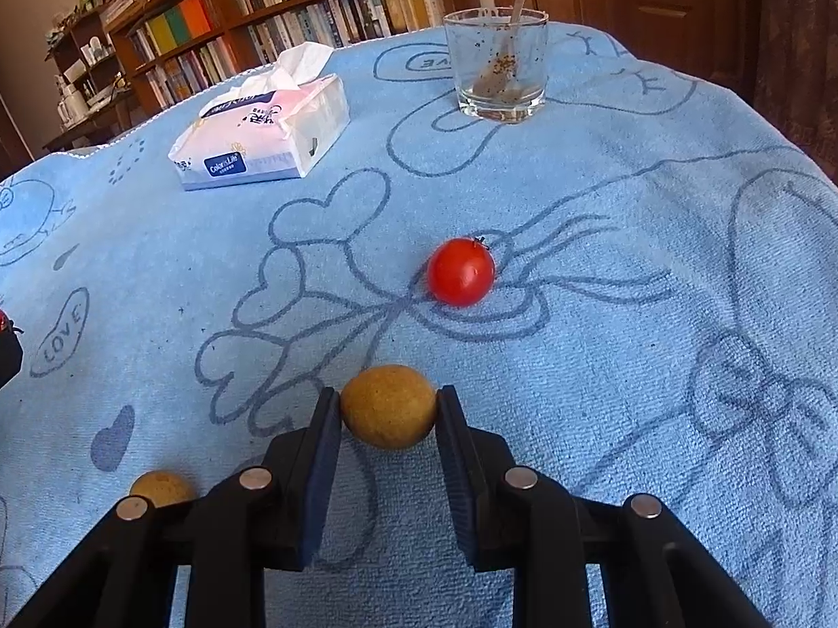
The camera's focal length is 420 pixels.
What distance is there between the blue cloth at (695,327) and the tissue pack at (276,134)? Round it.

approx. 26 cm

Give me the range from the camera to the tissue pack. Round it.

approx. 25 cm

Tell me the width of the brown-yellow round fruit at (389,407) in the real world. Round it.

approx. 3 cm

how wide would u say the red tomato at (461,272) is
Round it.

approx. 3 cm

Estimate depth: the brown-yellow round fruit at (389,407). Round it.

approx. 11 cm

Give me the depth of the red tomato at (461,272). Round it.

approx. 16 cm

